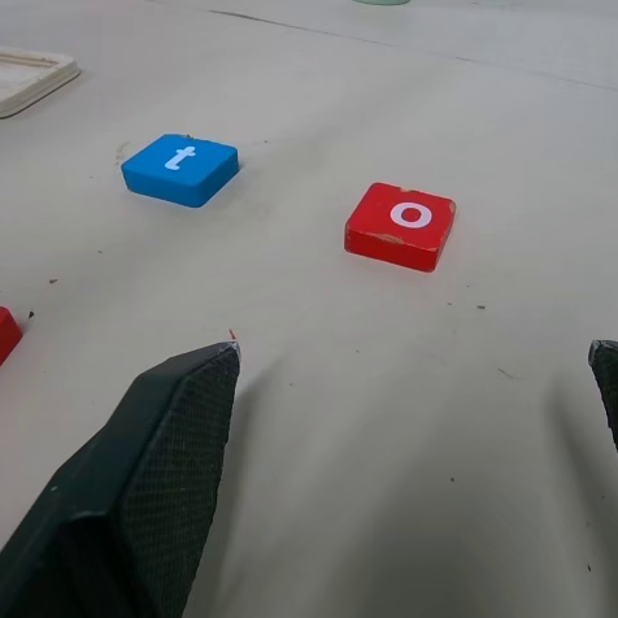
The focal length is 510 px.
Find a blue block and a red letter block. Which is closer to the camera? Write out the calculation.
Blue block: at (183, 169), depth ≈ 17.8 cm
Red letter block: at (396, 225), depth ≈ 15.8 cm
Comparison: 15.8 < 17.8
Closer to the camera: red letter block
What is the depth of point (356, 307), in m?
0.143
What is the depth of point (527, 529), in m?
0.100
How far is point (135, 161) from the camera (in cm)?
17.9
